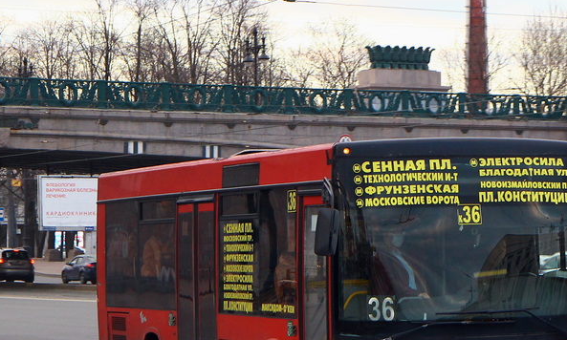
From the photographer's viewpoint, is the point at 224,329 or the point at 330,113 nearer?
the point at 224,329

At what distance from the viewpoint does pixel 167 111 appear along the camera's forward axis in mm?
49906

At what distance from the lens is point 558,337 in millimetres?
11665

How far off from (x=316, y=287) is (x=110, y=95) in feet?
127

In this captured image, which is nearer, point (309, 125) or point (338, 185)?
point (338, 185)

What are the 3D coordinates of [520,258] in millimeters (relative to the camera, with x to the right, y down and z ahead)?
(1935, 722, 11667)

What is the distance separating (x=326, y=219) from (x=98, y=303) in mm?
6283

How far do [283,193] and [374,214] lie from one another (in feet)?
4.01

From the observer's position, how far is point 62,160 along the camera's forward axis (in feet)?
194

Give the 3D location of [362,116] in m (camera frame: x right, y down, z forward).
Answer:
(2.81, -1.88, 50.95)

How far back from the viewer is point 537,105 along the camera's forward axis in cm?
5336

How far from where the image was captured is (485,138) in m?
11.7

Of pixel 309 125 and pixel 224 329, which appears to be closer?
pixel 224 329

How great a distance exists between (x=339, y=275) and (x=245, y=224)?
78.6 inches

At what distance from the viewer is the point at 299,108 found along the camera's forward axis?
5077cm

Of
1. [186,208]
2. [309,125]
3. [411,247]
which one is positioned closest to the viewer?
[411,247]

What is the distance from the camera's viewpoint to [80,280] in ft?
215

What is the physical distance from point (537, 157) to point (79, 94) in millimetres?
39101

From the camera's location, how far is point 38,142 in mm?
49126

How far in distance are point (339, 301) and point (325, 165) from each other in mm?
1134

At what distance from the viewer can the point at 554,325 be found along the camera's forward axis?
38.3 ft

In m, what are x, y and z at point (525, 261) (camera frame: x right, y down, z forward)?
(1.98, 0.75, 11.68)

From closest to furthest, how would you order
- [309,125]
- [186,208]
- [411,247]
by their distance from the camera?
[411,247], [186,208], [309,125]
